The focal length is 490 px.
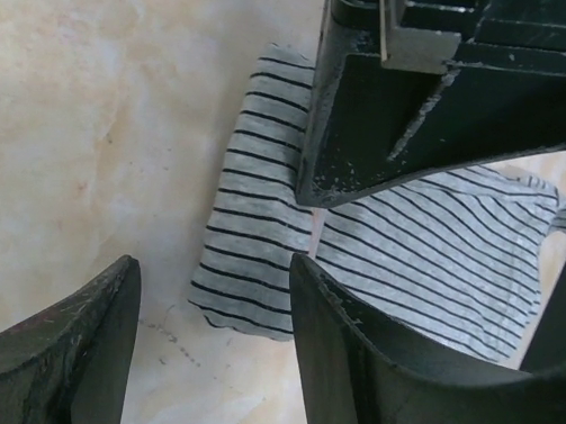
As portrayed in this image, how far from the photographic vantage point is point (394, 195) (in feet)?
0.654

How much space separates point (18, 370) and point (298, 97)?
0.404ft

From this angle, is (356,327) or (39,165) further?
(39,165)

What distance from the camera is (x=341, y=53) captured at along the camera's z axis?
0.091m

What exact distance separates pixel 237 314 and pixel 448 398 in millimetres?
122

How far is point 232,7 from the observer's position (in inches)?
6.08

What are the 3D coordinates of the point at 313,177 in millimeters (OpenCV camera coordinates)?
(9, -10, 145)

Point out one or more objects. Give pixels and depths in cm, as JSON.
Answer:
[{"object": "grey underwear", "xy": [255, 252], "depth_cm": 16.4}]

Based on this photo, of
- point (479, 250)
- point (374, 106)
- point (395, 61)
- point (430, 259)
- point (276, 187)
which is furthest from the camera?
point (479, 250)

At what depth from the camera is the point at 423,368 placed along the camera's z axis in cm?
7.3

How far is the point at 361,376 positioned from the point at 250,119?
0.100 m

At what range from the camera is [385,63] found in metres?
0.072

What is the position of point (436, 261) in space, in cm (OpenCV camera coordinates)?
(6.5, 2.1, 22.0)

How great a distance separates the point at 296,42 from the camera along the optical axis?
0.570 feet

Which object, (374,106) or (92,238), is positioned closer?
(374,106)

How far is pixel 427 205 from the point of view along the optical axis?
0.691ft

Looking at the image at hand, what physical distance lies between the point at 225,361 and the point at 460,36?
145mm

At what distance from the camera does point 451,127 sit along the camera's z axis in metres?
0.122
